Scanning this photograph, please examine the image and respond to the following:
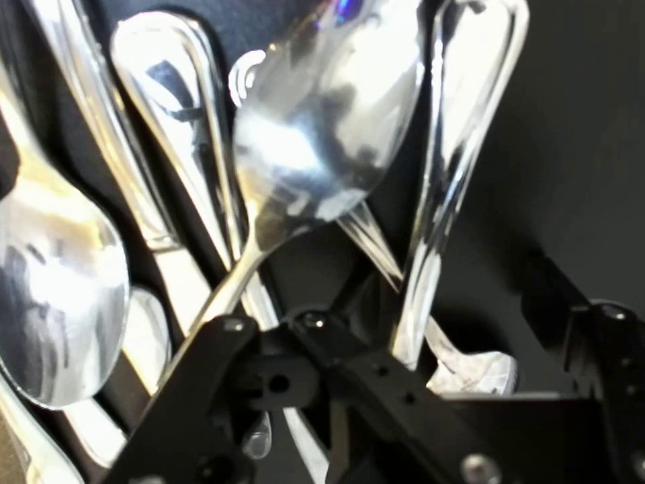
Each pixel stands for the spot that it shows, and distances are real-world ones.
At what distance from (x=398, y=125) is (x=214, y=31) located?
0.051m

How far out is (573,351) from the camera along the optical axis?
12.3 centimetres

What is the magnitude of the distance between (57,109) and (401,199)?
0.096 meters

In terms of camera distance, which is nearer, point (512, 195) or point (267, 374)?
point (267, 374)

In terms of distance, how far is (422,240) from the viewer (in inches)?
6.06

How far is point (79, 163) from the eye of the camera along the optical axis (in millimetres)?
141

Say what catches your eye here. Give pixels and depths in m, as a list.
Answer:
- handle [460, 120]: 0.136 m
- spoon [326, 128]: 0.116 m

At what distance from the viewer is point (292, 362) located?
0.372ft

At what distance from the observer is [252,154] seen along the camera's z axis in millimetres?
122

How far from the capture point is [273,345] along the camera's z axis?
11.3 cm

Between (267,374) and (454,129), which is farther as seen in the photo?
(454,129)

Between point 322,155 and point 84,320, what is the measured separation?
87 millimetres

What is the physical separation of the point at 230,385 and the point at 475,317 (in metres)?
0.105

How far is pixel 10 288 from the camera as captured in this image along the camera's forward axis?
5.73 inches

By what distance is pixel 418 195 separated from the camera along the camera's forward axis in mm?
148

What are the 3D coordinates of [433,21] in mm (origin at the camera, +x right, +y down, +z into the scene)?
(28, -56, 124)

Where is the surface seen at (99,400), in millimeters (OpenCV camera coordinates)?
(-81, 58, 187)

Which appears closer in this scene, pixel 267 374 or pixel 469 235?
pixel 267 374
